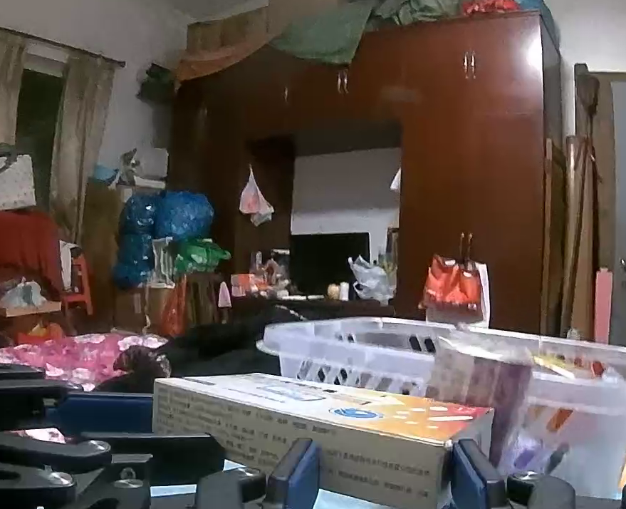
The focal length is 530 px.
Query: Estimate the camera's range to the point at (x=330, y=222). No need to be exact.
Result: 3.5 metres
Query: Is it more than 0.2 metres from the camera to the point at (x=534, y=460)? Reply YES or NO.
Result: YES
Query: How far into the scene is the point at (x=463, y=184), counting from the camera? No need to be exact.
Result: 2.5 metres
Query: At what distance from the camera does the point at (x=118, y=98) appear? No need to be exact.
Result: 3.8 metres
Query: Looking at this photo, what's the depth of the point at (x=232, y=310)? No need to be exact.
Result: 3.2 metres
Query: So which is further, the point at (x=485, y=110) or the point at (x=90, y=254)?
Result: the point at (x=90, y=254)
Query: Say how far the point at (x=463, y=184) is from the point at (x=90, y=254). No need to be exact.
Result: 2.6 metres
